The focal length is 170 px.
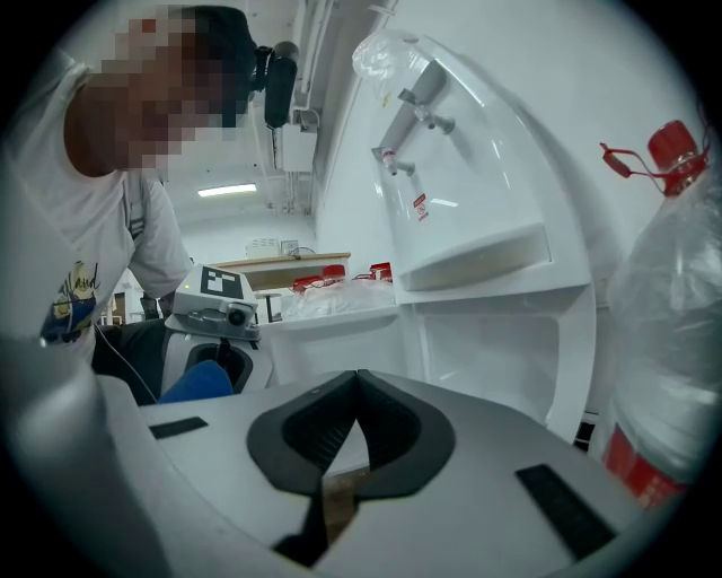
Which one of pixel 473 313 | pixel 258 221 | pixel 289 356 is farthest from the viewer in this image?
pixel 258 221

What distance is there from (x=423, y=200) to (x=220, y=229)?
3876mm

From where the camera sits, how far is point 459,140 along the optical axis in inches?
6.81

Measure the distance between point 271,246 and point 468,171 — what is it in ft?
4.344

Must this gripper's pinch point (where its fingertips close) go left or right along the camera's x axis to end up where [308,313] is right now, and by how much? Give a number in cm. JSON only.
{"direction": "left", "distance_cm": 12.4}

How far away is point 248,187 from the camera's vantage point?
7.366 ft

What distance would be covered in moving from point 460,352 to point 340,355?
250 mm

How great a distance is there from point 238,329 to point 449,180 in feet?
1.104

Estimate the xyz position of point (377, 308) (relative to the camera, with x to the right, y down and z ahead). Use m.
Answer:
(0.029, 0.045, 0.324)

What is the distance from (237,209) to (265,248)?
2.580 metres

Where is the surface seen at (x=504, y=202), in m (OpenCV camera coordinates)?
(0.155, -0.090, 0.142)

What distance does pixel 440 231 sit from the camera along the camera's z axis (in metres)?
0.246

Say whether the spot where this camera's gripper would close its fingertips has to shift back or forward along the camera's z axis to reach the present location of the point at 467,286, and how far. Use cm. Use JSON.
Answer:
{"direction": "forward", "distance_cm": 6.4}

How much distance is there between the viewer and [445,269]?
0.179 m

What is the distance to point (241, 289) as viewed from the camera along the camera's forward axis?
0.600ft

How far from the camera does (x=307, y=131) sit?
4.619 ft

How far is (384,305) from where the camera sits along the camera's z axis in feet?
1.228

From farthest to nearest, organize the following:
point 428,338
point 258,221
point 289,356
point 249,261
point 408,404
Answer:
point 258,221
point 249,261
point 428,338
point 289,356
point 408,404

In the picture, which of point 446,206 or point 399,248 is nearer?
point 446,206

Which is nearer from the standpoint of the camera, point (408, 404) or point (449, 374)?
point (408, 404)

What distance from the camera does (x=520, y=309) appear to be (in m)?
0.148

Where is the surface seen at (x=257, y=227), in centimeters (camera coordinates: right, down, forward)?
(-201.2, -111.9, 288.8)

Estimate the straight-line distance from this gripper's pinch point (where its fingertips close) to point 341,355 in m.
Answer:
0.212

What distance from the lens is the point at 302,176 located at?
7.256 ft

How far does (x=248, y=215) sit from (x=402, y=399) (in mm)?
3840

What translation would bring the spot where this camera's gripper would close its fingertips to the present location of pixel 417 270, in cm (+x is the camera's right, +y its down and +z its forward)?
(8.1, -7.3, 11.2)

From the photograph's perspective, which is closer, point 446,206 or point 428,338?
point 446,206
